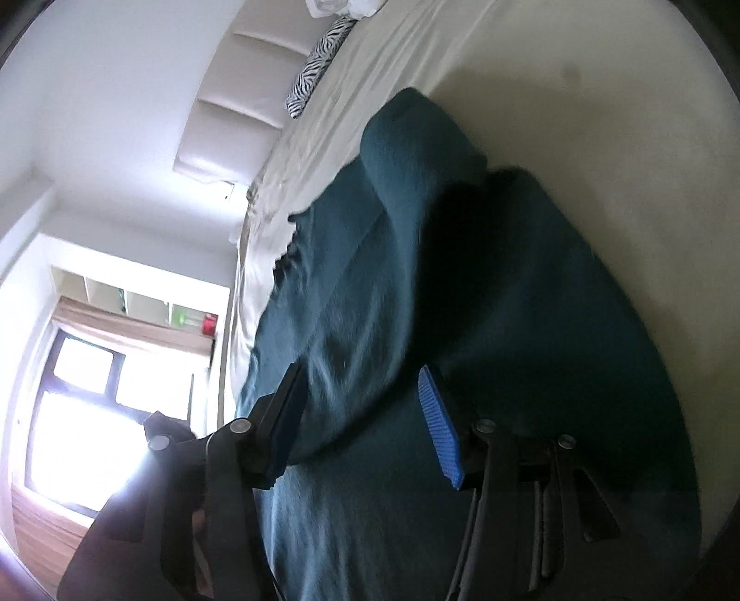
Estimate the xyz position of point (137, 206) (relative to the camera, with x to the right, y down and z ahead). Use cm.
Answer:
(-189.1, -76.5, 173.0)

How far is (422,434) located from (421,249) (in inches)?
3.80

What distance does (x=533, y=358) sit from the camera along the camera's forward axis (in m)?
0.098

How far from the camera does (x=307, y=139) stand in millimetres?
714

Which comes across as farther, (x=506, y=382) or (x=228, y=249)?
(x=228, y=249)

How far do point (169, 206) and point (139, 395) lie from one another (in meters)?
1.739

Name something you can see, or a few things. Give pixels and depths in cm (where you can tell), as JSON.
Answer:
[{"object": "headboard", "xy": [231, 120], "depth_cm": 137.8}, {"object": "bright window", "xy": [84, 416]}, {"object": "sweater", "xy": [463, 300], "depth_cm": 13.5}]

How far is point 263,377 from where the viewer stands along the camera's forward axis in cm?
38.4

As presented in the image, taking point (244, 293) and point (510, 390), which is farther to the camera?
point (244, 293)

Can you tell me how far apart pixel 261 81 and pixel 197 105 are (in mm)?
461

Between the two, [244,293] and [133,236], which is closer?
[244,293]

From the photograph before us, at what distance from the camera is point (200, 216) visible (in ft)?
6.553

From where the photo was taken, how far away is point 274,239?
0.589m

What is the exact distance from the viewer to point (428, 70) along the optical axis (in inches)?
7.70

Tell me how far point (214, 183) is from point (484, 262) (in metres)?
2.228

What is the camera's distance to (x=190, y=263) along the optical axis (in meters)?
2.012

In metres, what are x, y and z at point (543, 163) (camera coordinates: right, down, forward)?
(0.079, -0.059, 0.097)

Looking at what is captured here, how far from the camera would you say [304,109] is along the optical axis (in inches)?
44.76
